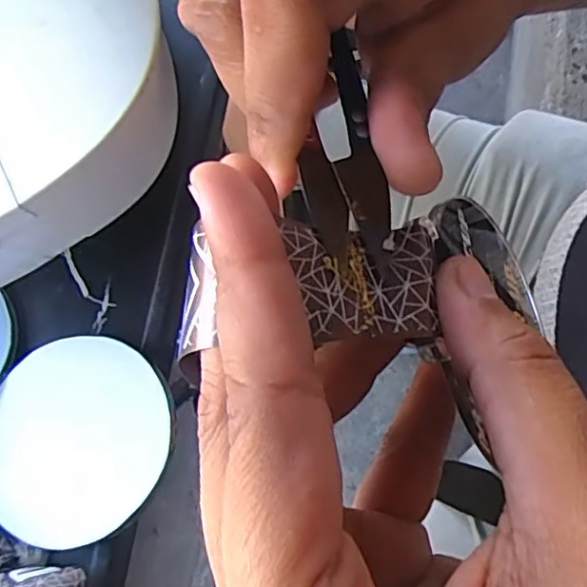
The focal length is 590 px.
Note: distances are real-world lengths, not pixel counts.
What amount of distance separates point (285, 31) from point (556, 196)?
1.202ft

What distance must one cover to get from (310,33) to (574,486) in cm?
9.6

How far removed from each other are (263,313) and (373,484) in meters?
0.060

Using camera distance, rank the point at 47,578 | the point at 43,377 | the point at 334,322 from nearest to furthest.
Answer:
the point at 334,322
the point at 47,578
the point at 43,377

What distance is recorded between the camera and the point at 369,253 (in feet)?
0.404

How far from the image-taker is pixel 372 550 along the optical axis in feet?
0.413

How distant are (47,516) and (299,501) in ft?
0.549

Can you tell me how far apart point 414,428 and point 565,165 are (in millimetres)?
366

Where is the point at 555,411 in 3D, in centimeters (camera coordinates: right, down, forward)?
(4.5, 2.0, 9.9)

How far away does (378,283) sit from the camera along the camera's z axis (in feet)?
0.394

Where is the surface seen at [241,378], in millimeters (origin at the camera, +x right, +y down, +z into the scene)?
(-8, 13, 93)

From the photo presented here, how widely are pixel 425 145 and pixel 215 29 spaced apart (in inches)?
2.07

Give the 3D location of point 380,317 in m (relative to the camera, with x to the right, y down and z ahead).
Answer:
(0.017, 0.005, 0.116)

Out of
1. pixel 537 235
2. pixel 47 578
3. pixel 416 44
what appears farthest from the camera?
pixel 537 235

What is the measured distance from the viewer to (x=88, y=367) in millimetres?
232

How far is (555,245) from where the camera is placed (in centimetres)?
31.6

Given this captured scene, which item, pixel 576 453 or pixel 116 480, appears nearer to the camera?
pixel 576 453

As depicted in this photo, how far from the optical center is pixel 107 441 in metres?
0.224

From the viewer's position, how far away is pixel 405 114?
128 mm

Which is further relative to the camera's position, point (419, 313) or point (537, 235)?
point (537, 235)

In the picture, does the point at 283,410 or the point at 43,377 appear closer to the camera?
the point at 283,410

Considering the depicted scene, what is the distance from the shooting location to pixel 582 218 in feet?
1.002

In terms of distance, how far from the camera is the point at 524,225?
432 mm
